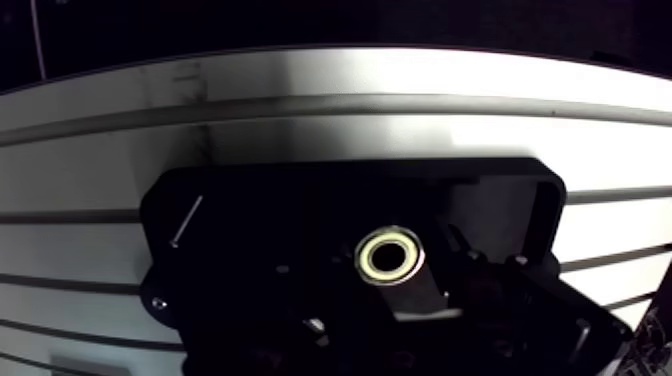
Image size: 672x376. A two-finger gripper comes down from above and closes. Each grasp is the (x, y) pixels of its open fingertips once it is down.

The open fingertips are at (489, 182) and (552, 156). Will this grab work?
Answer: No

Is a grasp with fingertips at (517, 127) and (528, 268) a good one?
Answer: Yes

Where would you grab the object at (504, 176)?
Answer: [[453, 200], [485, 135]]

